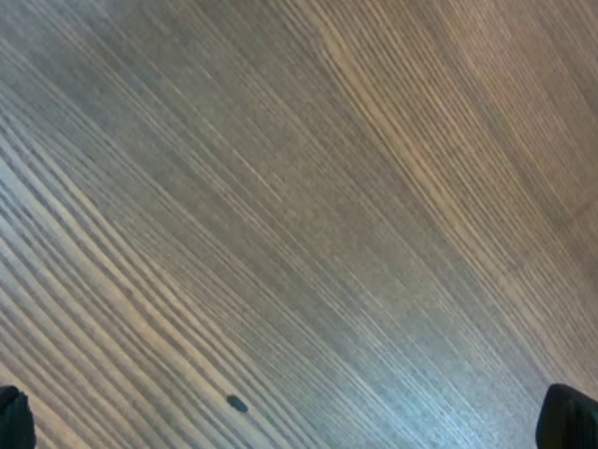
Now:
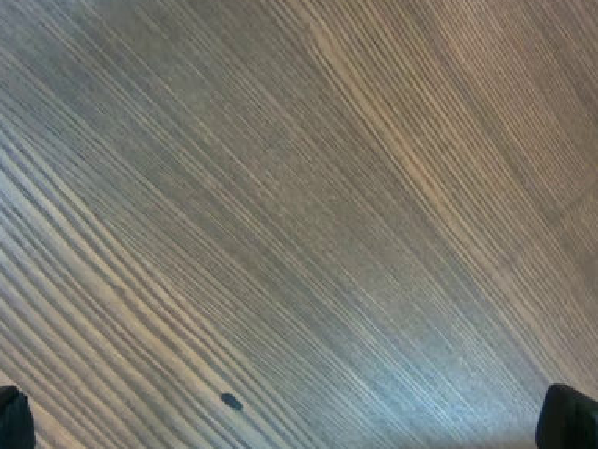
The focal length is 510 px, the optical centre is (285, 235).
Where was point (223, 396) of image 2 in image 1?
[228, 398]
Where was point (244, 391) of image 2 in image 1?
[250, 394]
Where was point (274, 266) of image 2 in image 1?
[281, 269]
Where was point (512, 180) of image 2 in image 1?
[520, 186]
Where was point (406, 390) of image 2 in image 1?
[411, 395]
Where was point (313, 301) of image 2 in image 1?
[320, 304]
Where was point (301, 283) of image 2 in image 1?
[308, 287]
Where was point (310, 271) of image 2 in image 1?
[317, 274]
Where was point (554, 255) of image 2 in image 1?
[562, 262]
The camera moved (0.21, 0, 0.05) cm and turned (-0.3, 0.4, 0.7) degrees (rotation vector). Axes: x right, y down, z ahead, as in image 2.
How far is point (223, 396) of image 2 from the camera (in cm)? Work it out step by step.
Same point in image 1: (228, 398)
Lens distortion: small
Without the rotation = (228, 398) rotated by (0.3, -0.4, -0.7) degrees = (226, 396)
Disparity in x = 226 − 223 = 3 px, too small to triangulate
Depth by eye ≈ 26.1 cm
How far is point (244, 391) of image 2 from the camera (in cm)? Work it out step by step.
Same point in image 1: (250, 394)
Lens distortion: small
Without the rotation = (250, 394) rotated by (0.3, -0.4, -0.7) degrees = (248, 392)
Disparity in x = 248 − 244 = 4 px, too small to triangulate
Depth by eye ≈ 26.2 cm
